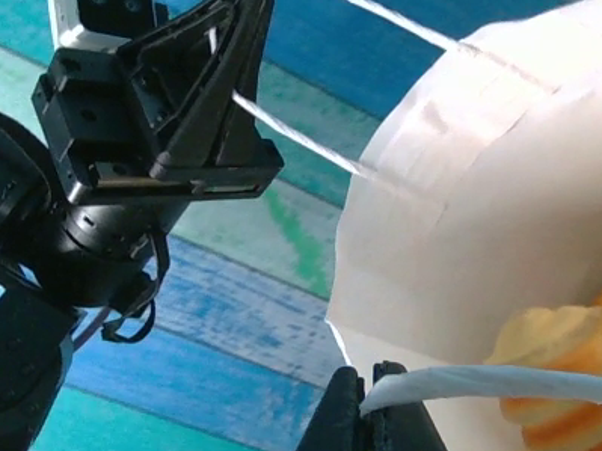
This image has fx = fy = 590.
Operator: depth of the surface at (442, 32)
In centimeters, please.
Robot: 47.0 cm
Operator: The surface at (308, 248) vs the surface at (420, 439): is the first one nearer the camera?
Robot: no
Operator: am i right that the surface at (243, 62) is further from camera than the surface at (379, 426)
Robot: yes
Operator: how far away is the surface at (328, 113) from the surface at (308, 248)
In centimeters, please.
Robot: 11.6 cm
Operator: Of the two, the surface at (101, 148) and the surface at (328, 113), which one is farther back?
Robot: the surface at (328, 113)
